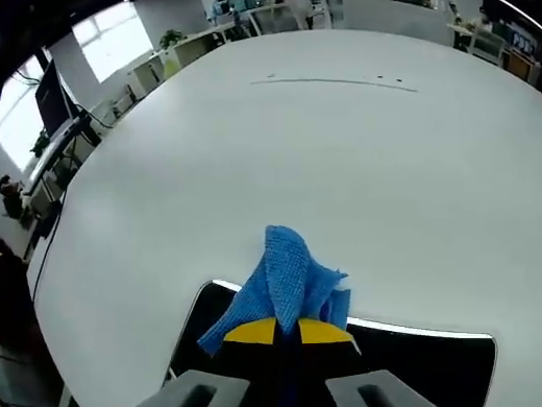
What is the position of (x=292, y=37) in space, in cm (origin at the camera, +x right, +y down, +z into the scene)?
(7.4, -61.0, 62.9)

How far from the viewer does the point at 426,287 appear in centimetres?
11.9

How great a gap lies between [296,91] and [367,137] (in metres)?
0.156

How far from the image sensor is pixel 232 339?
0.266ft

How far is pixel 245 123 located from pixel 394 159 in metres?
0.192

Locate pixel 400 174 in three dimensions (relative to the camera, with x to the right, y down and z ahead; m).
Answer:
(0.122, -0.029, 0.181)

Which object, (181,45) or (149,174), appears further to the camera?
(181,45)

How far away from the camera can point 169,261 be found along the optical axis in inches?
7.07

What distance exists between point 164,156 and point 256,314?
268mm

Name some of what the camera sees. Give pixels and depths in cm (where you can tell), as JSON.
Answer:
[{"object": "blue cleaning cloth", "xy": [284, 281], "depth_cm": 10.8}, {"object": "dark rectangular mirror", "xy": [429, 369]}]

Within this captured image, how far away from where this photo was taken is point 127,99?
3695mm

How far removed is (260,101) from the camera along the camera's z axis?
31.6 cm

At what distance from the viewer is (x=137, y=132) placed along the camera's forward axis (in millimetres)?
393

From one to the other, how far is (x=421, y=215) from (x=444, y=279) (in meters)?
0.057

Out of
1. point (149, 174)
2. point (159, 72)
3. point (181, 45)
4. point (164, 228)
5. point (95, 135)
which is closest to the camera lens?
point (164, 228)

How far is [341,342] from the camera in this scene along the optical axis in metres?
0.075

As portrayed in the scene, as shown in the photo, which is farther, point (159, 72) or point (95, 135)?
point (159, 72)

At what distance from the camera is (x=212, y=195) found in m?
0.215
